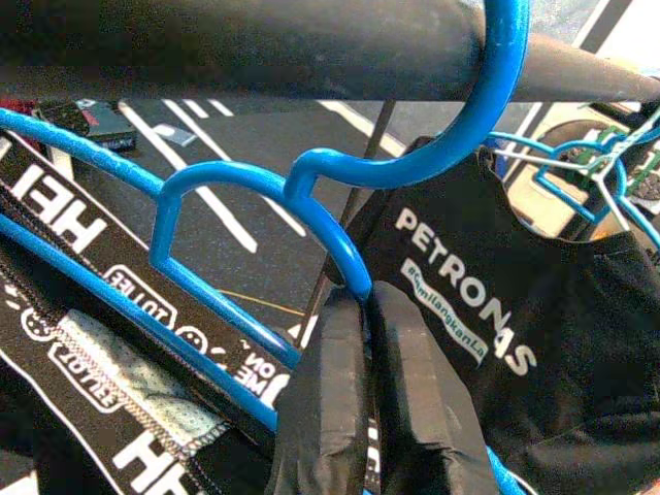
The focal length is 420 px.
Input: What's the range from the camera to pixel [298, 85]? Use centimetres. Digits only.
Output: 6.9
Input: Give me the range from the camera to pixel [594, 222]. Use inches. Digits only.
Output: 16.4
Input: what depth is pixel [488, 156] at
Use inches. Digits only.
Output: 19.0
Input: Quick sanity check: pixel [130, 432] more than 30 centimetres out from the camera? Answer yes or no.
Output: No
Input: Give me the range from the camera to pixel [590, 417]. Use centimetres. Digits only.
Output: 42.6
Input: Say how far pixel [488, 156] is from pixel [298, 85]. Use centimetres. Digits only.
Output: 46.0
